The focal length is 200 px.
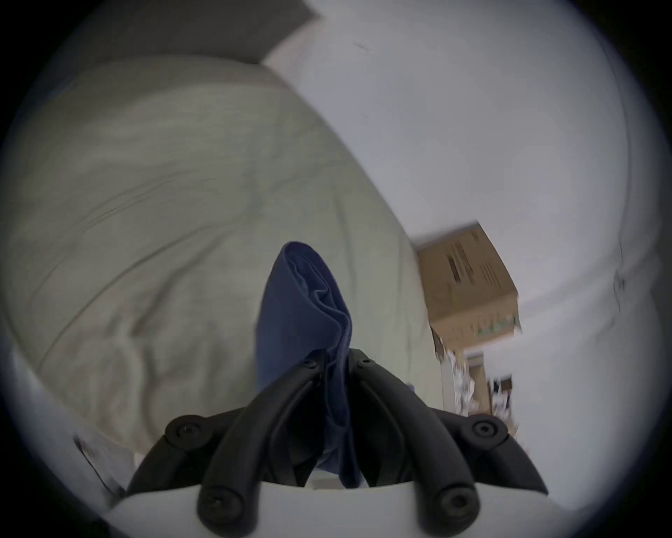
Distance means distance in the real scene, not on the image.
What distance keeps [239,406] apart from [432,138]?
46.75 inches

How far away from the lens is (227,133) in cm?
30.1

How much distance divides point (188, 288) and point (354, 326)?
321 millimetres

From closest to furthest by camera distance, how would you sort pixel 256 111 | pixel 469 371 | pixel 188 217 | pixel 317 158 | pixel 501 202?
pixel 188 217
pixel 256 111
pixel 317 158
pixel 501 202
pixel 469 371

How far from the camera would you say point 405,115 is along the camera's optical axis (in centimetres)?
73.2

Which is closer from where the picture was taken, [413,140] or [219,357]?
[219,357]

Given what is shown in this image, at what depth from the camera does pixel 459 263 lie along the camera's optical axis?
3.334 feet

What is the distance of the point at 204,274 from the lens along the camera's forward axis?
206 millimetres

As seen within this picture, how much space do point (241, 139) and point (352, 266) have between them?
395mm

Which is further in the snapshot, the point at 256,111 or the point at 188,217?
the point at 256,111

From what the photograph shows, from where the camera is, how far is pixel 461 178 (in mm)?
908

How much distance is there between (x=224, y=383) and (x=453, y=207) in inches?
51.91

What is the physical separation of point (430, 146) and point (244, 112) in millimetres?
882

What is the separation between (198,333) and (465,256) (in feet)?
4.094

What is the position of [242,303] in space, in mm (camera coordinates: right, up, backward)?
(-120, -42, -234)

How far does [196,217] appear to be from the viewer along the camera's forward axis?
0.216 meters

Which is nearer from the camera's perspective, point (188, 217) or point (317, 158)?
point (188, 217)

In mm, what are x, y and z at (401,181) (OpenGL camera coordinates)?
(365, 493, -999)

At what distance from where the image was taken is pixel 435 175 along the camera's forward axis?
0.932 m

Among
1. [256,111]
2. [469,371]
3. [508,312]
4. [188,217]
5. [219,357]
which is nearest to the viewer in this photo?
[219,357]

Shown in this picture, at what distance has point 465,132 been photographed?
717 mm

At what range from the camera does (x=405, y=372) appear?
20.64 inches

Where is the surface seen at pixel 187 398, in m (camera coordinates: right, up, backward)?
(-0.150, -0.130, -0.135)
